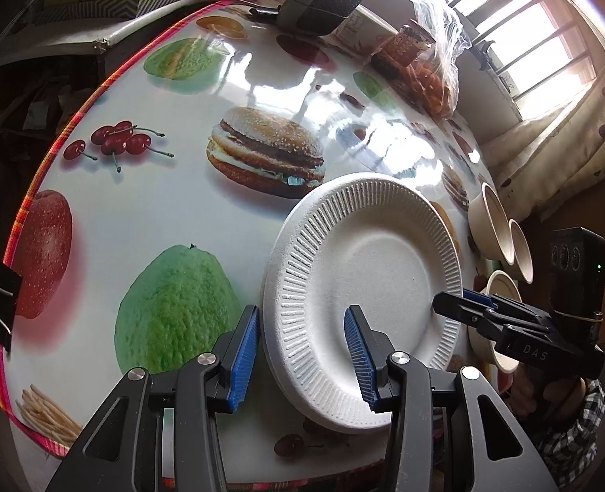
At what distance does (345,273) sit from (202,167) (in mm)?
115

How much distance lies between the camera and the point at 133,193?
0.119m

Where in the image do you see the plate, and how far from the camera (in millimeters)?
(365,285), 150 millimeters

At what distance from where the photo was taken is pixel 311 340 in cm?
12.4

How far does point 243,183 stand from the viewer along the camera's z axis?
0.514 feet

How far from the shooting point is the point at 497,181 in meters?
0.631

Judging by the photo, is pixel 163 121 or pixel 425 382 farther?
pixel 163 121

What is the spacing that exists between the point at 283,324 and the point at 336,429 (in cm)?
7.4

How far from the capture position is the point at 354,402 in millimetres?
119

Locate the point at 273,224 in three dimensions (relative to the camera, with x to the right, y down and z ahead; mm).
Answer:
(-19, -14, 158)

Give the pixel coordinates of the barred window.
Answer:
(540, 55)

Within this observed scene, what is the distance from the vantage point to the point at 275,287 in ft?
0.369

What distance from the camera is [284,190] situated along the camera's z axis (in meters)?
0.170

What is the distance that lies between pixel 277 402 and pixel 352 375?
0.048m

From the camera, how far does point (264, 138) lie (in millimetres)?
177

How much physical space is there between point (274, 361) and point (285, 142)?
160 mm

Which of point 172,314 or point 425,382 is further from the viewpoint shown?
point 172,314

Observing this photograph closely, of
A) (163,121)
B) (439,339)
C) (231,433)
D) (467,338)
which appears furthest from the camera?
(467,338)

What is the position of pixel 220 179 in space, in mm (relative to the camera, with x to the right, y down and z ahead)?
(-54, -44, 150)
